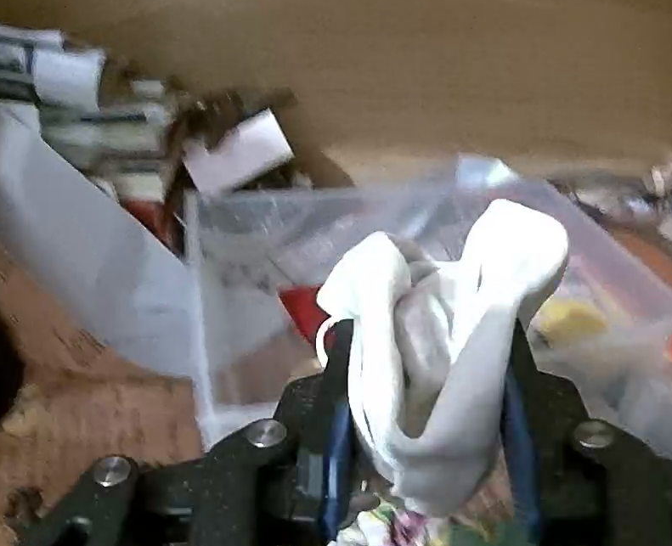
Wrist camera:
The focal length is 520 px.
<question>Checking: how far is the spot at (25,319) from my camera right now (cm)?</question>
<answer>26</answer>
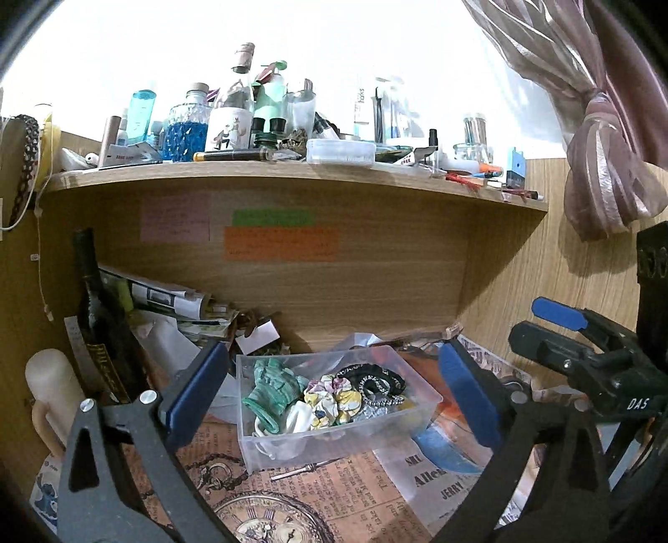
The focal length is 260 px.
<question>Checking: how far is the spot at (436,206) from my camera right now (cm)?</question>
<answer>50</answer>
